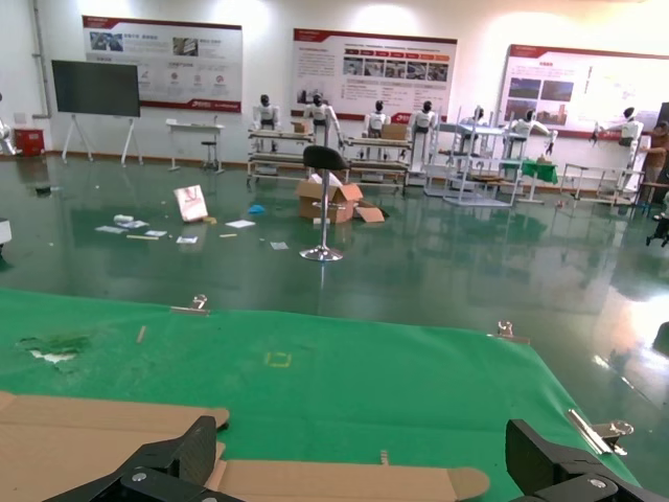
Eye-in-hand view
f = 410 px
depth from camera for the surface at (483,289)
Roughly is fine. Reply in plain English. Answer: Close to 9 ft.
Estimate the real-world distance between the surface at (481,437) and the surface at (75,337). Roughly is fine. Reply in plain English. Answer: I get 2 ft.
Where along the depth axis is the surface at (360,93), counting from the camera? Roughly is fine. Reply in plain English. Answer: Approximately 18 ft.
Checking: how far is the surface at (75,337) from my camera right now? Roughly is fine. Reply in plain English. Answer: Looks like 2 ft.
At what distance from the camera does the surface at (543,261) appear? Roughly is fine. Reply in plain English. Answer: Maybe 11 ft.
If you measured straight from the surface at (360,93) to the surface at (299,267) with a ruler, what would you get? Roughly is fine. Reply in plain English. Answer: Somewhere around 11 ft.
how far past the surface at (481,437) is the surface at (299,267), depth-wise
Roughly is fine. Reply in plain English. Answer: 9 ft more distance.
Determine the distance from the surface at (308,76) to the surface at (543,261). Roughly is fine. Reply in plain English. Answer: Looks like 12 ft.
